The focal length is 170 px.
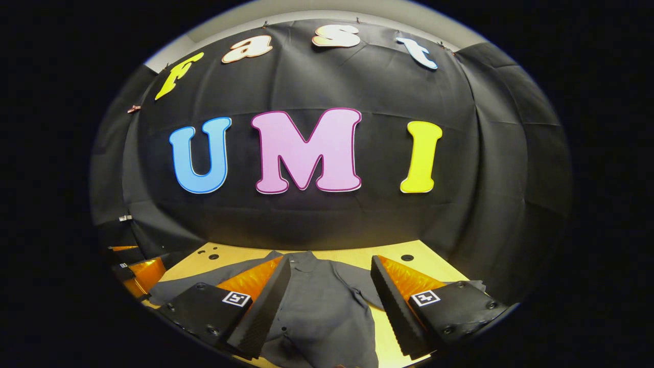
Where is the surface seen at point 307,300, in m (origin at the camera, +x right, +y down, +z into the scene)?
(-0.055, 0.344, 0.347)

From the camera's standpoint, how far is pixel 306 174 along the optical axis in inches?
20.83

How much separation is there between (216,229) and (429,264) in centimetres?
90.7

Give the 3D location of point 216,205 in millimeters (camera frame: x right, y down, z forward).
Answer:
(-448, 78, 555)

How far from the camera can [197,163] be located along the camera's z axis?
18.81 inches

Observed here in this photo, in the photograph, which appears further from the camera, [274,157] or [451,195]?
[451,195]

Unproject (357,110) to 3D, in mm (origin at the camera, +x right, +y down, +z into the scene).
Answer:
(101, -300, 491)

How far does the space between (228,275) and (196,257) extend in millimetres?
269

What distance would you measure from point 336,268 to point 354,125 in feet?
1.817

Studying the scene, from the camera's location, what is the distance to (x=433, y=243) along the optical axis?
2.225 feet

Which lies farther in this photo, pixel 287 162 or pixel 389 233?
pixel 389 233

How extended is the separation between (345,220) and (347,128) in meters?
0.374

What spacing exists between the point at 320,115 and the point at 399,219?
0.545 meters

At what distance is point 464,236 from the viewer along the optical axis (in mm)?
603

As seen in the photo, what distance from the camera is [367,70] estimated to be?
455mm

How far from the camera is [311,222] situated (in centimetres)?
60.7

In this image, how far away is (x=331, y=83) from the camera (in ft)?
1.506

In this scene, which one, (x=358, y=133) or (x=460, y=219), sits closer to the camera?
(x=358, y=133)

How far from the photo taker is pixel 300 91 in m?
0.457

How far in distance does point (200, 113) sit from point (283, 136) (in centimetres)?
38.2

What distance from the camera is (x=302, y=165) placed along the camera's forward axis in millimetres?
519
